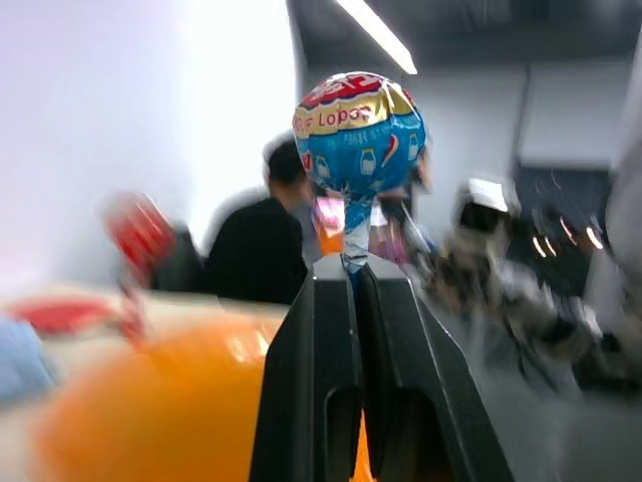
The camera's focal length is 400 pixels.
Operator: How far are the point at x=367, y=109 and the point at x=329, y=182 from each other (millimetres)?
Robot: 19
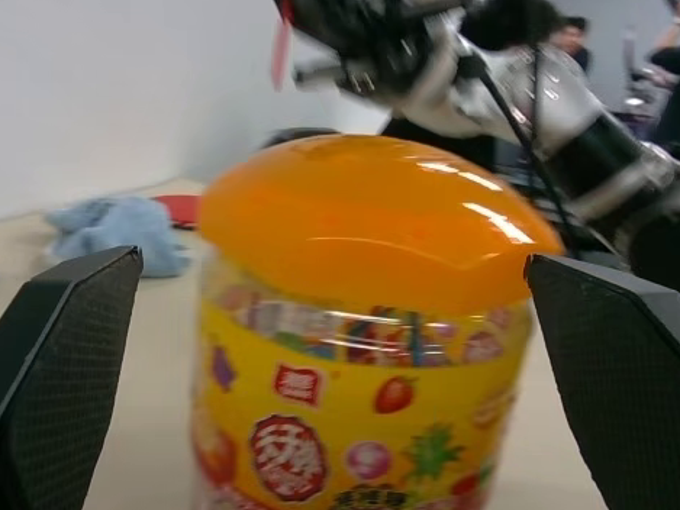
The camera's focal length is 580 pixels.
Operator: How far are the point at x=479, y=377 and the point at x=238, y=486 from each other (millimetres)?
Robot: 81
